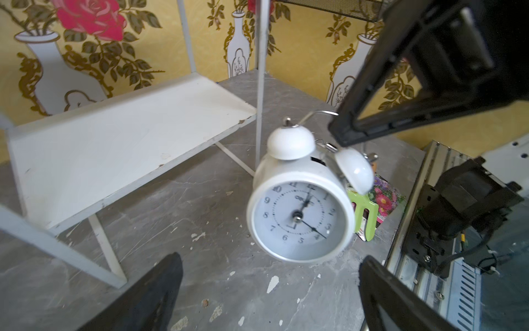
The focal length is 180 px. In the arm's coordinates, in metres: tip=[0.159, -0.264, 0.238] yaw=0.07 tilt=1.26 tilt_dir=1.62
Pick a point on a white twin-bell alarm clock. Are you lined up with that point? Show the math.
White twin-bell alarm clock: pixel (304, 225)
Spot straight below the gripper: (251, 323)
Offset right in the image ≈ 0.032 m
Offset up in the image ≈ 0.036 m
Image right, in the arm's axes = (cos(yaw), sin(yaw)) = (cos(0.07), sin(0.07)) = (0.998, 0.070)
Image up, in the arm's axes = (-sin(yaw), cos(yaw)) = (-0.070, 0.998)
Move = offset right × image right + offset up × image up = 0.032 × (0.998, 0.070) + 0.036 × (-0.070, 0.998) = (0.029, 0.038) m
Goal = tip + move = (0.159, -0.264) + (0.029, 0.038) = (0.188, -0.226) m
Length of the move = √(0.029² + 0.038²) = 0.048 m
Lined up (within 0.02 m)? 0.048 ≥ 0.02, so no
